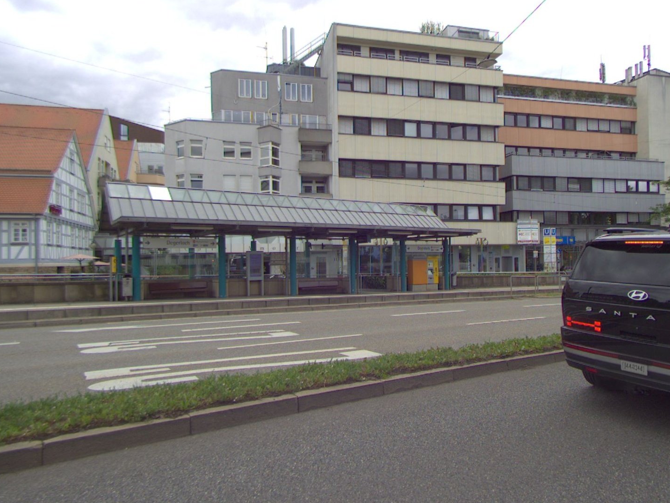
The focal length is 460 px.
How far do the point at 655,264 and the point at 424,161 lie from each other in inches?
1568

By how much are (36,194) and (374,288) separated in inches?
914

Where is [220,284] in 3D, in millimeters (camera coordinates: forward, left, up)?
(20364, 4972, -1381)

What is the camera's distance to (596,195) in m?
53.3

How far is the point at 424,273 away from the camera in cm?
2711

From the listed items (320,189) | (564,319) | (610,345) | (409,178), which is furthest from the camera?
(320,189)

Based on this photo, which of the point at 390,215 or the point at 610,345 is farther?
the point at 390,215

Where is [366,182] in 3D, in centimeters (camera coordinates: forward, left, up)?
(4248, -296, 613)

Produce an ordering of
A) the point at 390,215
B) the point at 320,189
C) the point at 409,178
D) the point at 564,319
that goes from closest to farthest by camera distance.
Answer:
the point at 564,319, the point at 390,215, the point at 409,178, the point at 320,189

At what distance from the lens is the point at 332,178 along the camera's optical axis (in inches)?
1658

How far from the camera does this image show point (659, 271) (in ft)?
17.6

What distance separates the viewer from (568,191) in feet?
172

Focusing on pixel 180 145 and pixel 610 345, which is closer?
pixel 610 345

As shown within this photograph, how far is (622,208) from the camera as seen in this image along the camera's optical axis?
178 feet

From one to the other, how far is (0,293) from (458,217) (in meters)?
37.1

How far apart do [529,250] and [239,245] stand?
122 feet

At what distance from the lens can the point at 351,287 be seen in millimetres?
24149

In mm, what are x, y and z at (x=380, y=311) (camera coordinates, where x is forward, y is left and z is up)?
(14399, -1432, -1812)

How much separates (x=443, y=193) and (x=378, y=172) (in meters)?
6.77

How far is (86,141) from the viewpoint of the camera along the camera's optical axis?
46.1m

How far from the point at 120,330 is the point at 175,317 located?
2.73 m

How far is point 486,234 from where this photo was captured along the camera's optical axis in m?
45.0

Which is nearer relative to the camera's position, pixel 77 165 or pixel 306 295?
pixel 306 295
